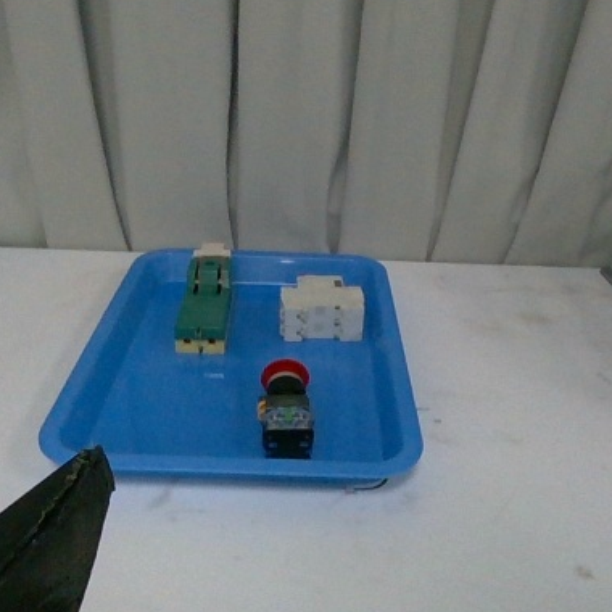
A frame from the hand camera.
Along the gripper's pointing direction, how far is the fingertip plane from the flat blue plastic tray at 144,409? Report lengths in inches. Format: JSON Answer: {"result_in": 12.8}
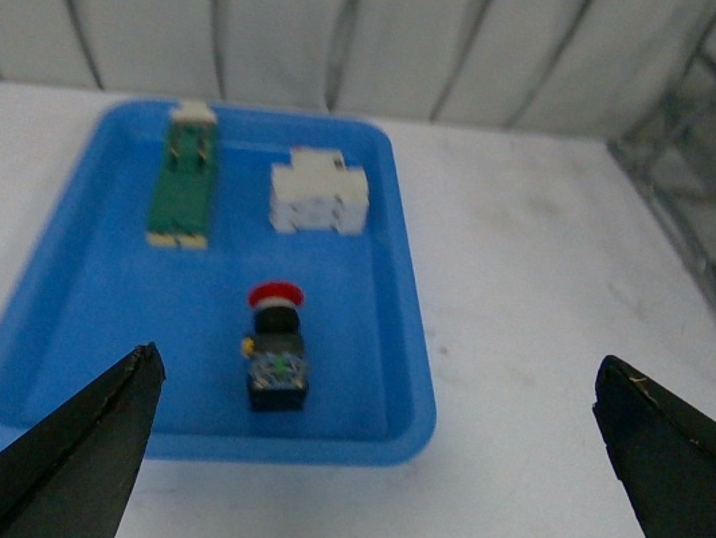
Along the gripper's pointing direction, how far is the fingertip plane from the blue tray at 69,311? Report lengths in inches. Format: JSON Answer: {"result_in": 8.1}
